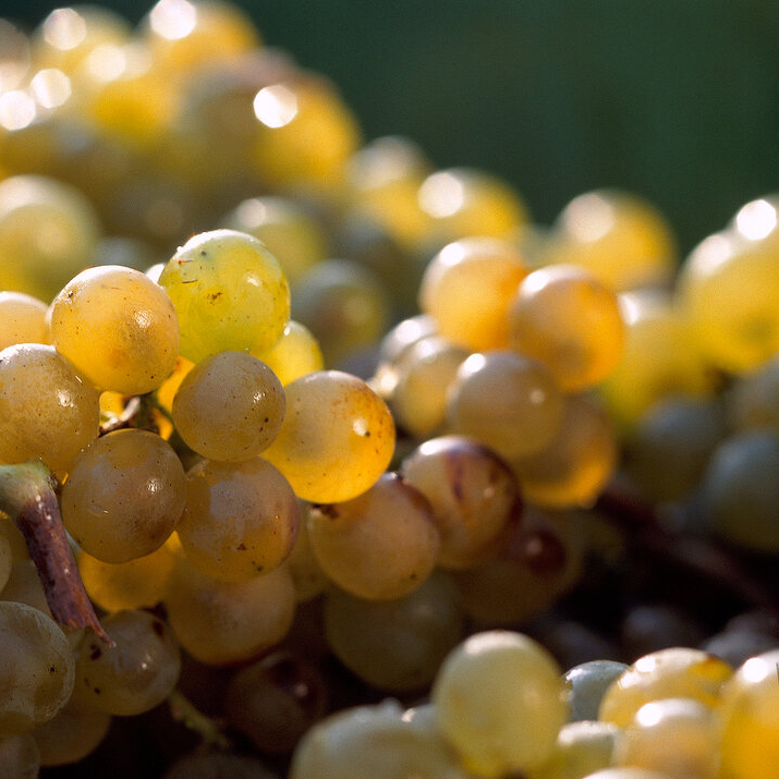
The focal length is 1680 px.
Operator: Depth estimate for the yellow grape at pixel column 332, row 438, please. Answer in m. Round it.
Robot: Somewhere near 0.19 m.
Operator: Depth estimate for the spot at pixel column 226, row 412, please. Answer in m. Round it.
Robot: Somewhere near 0.18 m.
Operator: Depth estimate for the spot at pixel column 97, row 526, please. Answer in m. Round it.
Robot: Somewhere near 0.17 m.
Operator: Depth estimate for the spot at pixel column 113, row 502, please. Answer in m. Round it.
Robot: Somewhere near 0.17 m.
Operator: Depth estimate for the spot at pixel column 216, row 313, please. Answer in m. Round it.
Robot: Somewhere near 0.19 m.
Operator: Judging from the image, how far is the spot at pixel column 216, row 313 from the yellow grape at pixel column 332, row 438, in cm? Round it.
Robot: Around 2 cm, point to point.
